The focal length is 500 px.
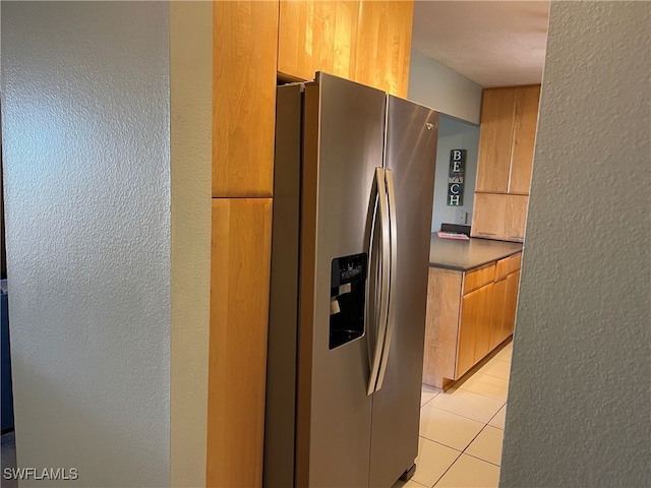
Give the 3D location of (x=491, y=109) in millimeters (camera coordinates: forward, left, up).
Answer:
(4738, -1585, 1285)

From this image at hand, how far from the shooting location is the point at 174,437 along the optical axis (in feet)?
4.22

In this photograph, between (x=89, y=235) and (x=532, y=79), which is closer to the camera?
(x=89, y=235)

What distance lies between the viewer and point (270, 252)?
66.5 inches

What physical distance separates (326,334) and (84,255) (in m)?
0.80

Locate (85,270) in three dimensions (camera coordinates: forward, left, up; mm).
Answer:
(1449, 698, -79)

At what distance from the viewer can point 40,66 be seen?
1464mm

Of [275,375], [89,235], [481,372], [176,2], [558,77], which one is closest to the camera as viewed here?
[558,77]

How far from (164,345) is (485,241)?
13.2 ft

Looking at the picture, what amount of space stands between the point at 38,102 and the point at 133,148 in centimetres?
48

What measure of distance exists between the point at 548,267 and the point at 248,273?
1135 mm

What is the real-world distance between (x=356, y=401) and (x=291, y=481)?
0.38 meters

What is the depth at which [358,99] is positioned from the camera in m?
1.72

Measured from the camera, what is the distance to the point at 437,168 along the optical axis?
5164mm

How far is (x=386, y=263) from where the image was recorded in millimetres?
1911

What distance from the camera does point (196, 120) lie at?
1.23 m

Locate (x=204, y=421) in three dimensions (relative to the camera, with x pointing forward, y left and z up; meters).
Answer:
(1.39, 0.34, -0.50)

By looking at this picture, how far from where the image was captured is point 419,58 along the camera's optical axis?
12.1ft

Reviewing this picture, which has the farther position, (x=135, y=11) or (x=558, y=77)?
(x=135, y=11)

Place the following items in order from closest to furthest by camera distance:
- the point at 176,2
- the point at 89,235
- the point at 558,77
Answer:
the point at 558,77 < the point at 176,2 < the point at 89,235

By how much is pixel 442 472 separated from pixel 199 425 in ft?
5.32

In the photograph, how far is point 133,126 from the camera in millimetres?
1254

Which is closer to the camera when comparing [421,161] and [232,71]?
[232,71]
